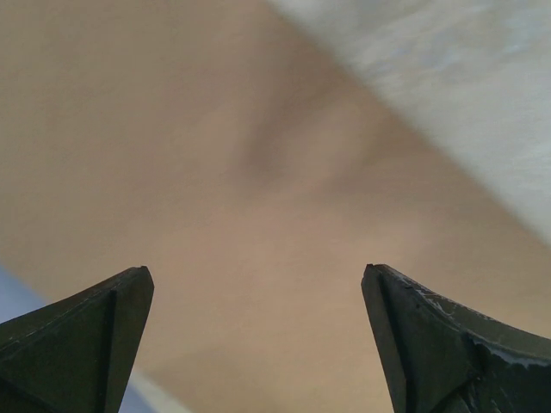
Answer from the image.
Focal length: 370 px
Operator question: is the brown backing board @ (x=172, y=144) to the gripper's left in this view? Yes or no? Yes.
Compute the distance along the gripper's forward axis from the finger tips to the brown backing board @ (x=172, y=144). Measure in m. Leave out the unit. 0.098
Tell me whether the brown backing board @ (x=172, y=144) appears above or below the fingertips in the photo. Above.
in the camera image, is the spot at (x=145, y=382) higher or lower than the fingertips Lower.
